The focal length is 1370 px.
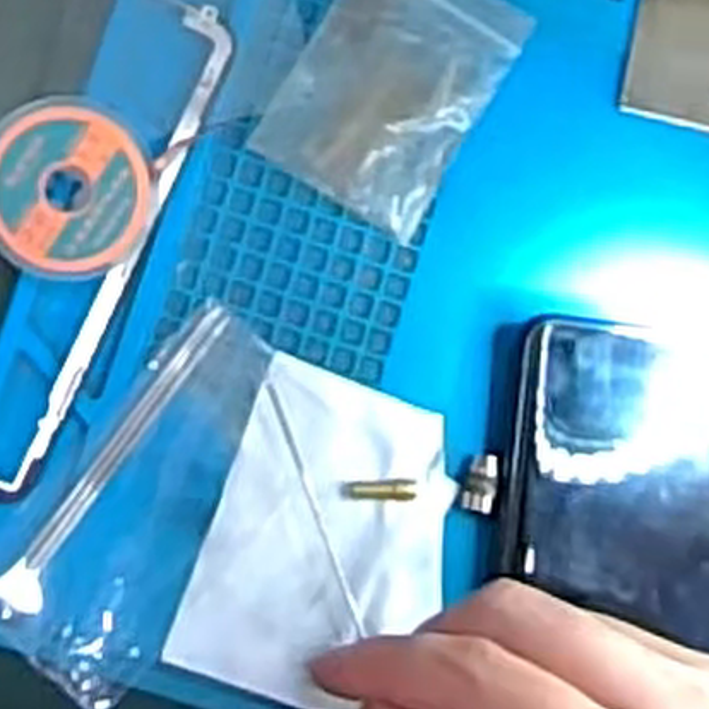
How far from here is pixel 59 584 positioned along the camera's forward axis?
1.159 feet

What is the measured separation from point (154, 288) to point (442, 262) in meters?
0.080

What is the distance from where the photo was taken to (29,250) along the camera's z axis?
0.345 m

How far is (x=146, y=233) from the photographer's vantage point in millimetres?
359

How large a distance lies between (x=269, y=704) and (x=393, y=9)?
0.624 feet

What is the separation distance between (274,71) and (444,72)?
1.86 inches

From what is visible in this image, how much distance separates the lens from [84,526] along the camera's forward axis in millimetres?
356

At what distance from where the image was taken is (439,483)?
0.376 m

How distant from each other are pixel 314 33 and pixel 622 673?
185 millimetres

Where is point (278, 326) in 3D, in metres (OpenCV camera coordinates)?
(-0.021, -0.008, 0.372)

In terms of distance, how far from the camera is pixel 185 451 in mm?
363

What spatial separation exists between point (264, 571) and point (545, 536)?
0.075 m

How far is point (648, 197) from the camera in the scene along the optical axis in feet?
1.309

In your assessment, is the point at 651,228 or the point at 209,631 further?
the point at 651,228

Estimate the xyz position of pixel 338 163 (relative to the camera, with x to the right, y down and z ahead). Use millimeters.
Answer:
(-4, -52, 374)

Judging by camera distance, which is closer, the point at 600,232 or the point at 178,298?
the point at 178,298

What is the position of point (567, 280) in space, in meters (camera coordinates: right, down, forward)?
(0.062, -0.022, 0.407)

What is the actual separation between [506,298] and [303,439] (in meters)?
0.069

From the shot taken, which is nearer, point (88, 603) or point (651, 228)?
point (88, 603)

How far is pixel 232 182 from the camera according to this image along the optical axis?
14.53 inches

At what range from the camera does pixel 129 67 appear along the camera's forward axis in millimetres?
362
